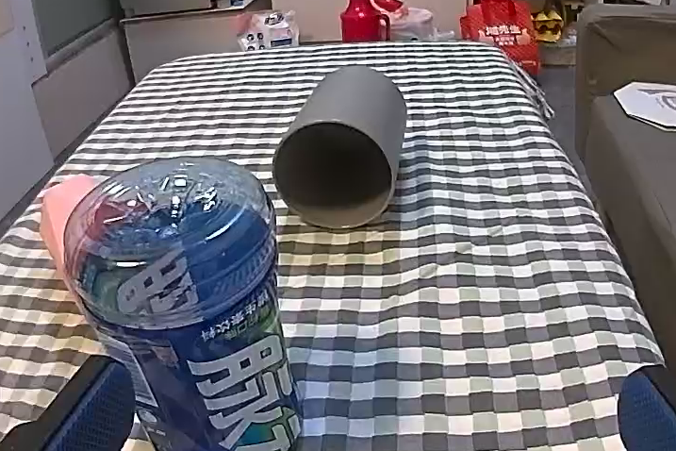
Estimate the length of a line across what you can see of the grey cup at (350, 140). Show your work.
Actual size ≈ 10.9 cm
Edge pixels: (309, 224), (384, 74)
Size in the image = √((384 − 309)² + (224 − 74)²) = 168 px
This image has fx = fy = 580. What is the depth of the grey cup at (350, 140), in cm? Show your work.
Distance = focal length × actual size / size in the image = 580 × 10.9 / 168 = 37.6 cm
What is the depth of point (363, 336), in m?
0.27
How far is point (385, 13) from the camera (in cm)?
164.0
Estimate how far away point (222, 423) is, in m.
0.18
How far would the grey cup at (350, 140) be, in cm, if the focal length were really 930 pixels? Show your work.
Distance = focal length × actual size / size in the image = 930 × 10.9 / 168 = 60.3 cm
